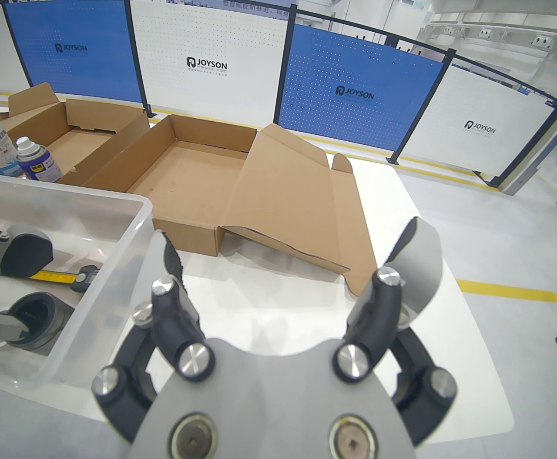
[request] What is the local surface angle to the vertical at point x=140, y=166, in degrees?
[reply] 6°
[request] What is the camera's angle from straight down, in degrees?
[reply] 42°
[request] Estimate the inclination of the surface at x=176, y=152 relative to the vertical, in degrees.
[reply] 89°
